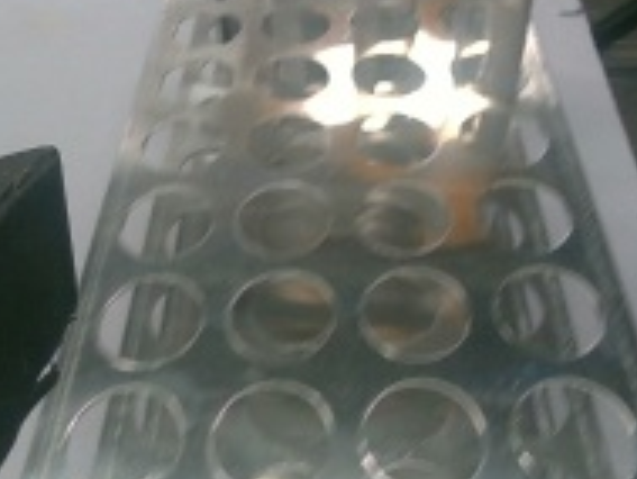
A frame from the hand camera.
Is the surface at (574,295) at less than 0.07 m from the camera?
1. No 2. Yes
1
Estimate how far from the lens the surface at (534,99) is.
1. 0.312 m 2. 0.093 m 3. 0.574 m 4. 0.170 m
4
